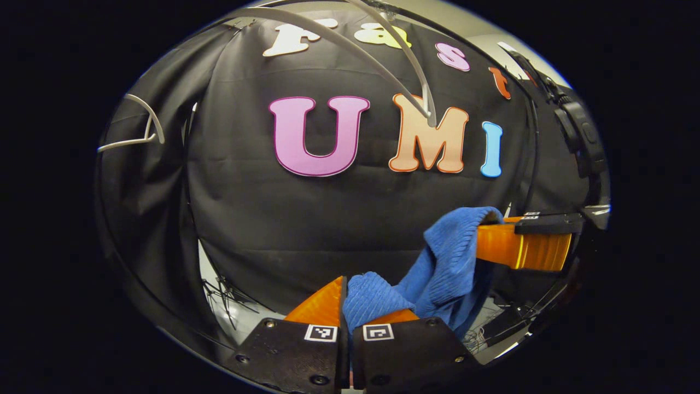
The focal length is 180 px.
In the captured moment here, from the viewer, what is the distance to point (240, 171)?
481 mm

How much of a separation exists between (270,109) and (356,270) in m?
0.733

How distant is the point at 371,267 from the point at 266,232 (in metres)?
0.433

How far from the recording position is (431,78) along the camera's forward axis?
44.6 centimetres

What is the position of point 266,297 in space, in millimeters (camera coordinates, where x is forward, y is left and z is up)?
(688, 426, -569)

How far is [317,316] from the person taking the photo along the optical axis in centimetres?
7.9

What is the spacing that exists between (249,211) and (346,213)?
332 millimetres

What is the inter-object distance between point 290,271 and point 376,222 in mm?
399

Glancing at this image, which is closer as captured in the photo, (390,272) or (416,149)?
(416,149)

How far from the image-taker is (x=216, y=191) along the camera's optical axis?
0.481m

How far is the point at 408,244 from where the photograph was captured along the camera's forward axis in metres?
0.649

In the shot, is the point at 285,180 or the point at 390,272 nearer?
the point at 285,180

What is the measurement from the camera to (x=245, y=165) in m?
0.480

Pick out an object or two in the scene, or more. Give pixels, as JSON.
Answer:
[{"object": "blue knitted garment", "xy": [442, 268]}, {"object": "dark curved rail", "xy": [109, 229]}]

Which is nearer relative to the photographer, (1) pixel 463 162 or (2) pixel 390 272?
(1) pixel 463 162

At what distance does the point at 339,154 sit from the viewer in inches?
20.18

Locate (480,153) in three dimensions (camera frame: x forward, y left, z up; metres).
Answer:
(0.548, -0.535, 0.216)

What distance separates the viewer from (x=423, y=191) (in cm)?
58.1
